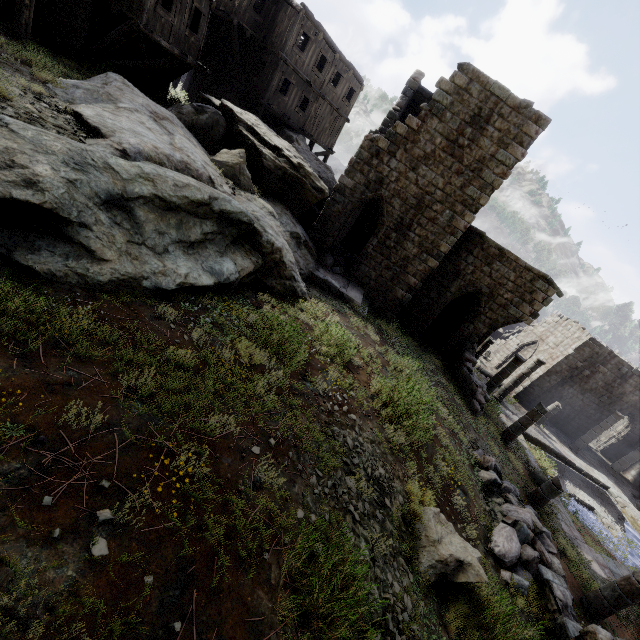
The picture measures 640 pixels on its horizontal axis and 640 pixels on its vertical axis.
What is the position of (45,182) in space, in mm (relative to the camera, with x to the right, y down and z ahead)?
(-4172, -2090, 4863)

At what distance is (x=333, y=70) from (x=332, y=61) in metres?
0.60

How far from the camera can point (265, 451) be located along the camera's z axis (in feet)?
15.2

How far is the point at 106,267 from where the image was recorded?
18.7ft

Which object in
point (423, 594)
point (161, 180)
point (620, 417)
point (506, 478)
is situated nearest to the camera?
point (423, 594)

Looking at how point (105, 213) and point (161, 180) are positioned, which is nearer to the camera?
point (105, 213)

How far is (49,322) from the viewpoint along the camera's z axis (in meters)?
4.39

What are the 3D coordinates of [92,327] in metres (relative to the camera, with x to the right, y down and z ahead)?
(-3.32, 0.11, 4.68)

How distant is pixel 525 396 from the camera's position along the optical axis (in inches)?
981

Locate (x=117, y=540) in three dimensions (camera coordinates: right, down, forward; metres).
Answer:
(-1.77, 1.93, 2.79)

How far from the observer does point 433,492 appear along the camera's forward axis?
7230 millimetres

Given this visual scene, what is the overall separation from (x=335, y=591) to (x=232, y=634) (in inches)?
42.2

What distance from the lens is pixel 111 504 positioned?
117 inches

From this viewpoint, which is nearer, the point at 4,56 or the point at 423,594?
the point at 423,594

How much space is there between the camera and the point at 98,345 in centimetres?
451

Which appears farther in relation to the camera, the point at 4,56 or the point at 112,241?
the point at 4,56

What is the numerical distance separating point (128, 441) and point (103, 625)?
1.53 m

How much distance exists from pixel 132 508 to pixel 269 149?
568 inches

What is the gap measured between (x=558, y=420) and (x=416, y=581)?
27051 mm

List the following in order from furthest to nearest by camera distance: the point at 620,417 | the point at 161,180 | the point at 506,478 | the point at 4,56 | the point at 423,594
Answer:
the point at 620,417 > the point at 506,478 > the point at 4,56 > the point at 161,180 > the point at 423,594

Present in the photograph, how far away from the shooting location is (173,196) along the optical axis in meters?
6.97

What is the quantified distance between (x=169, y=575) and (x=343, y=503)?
9.50ft

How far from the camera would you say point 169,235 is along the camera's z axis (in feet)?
23.4
